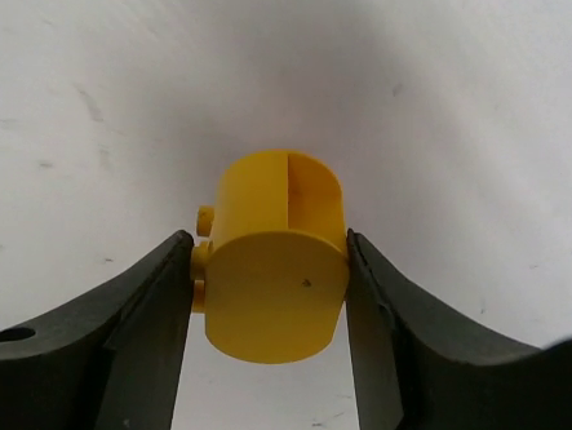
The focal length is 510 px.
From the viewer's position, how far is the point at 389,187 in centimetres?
20.6

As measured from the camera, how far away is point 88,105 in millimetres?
196

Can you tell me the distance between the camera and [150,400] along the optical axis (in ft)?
0.334

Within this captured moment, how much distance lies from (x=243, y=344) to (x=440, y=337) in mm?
89

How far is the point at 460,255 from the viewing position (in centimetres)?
22.2

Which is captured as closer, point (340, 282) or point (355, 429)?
point (340, 282)

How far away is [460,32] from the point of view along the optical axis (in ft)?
0.556

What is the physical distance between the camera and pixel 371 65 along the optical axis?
0.585 feet

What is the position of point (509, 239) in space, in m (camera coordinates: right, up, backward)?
(0.096, -0.010, -0.215)

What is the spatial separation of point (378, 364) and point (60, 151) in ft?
0.555

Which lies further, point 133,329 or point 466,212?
point 466,212

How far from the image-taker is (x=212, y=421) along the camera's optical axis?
0.301 m

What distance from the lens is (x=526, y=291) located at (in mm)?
230

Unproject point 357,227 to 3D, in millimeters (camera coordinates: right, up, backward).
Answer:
(31, -5, -218)

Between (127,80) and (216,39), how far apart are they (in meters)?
0.039

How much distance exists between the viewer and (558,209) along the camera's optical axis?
0.205 metres

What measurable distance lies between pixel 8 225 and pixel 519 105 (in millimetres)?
223

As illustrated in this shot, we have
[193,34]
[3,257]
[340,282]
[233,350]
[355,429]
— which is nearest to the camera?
[340,282]

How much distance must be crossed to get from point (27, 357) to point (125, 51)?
149 mm

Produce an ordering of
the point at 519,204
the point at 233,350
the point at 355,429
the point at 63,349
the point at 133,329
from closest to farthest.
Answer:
1. the point at 63,349
2. the point at 133,329
3. the point at 233,350
4. the point at 519,204
5. the point at 355,429

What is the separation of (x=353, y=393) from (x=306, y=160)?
6.92 inches

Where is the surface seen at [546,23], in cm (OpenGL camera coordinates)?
(8.8, 6.5, -16.5)

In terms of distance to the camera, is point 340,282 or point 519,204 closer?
point 340,282
